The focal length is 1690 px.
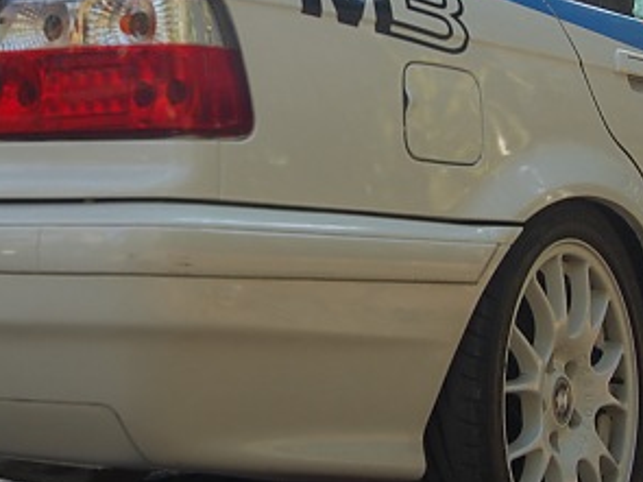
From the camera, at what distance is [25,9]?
2532 mm

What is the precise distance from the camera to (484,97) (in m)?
2.95

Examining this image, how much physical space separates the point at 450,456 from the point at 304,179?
0.61 m

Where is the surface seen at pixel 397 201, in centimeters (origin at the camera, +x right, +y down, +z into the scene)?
(12, -6, 272)

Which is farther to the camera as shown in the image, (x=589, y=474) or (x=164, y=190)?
(x=589, y=474)

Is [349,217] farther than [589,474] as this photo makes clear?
No

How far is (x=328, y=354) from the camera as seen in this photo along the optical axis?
2.61 metres

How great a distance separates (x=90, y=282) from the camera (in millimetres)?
2349

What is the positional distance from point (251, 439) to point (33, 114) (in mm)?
583

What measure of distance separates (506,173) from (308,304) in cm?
57

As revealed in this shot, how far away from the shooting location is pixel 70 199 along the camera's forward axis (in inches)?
94.9

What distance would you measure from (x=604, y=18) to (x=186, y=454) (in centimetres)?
144

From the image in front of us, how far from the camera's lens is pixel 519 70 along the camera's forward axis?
3.05m

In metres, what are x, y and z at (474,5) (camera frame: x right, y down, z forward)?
(0.27, -0.42, 3.00)

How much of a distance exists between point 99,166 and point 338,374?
0.51 metres

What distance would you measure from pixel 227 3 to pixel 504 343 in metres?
0.82

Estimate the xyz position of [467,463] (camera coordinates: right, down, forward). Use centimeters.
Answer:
(24, 37, 289)

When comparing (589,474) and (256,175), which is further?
(589,474)

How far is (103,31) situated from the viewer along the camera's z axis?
8.15 ft

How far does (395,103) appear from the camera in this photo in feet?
8.99

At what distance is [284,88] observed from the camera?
8.33 ft
